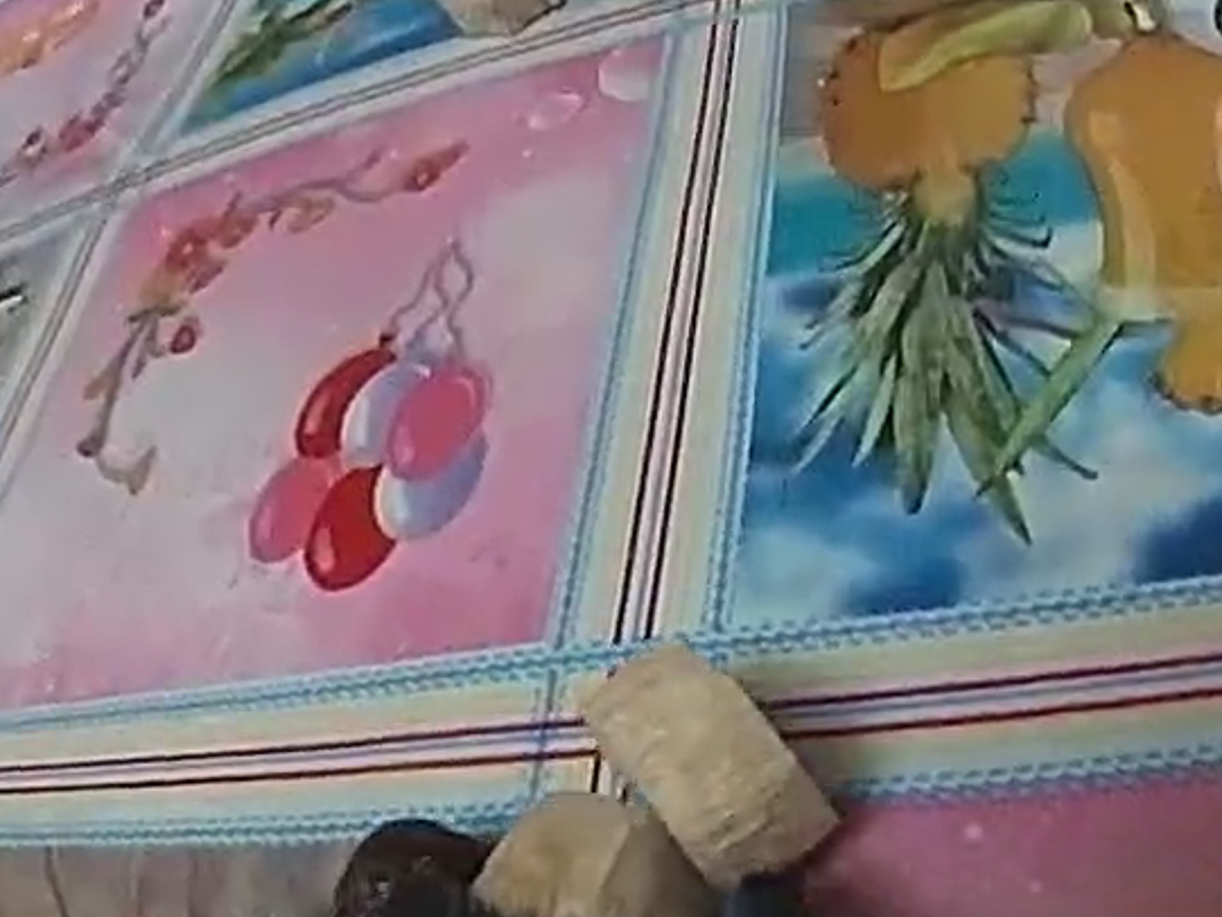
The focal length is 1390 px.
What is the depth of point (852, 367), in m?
0.167
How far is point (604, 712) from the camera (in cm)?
13.8
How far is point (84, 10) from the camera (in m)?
0.379
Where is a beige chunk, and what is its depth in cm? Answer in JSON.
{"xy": [667, 710], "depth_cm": 13.5}
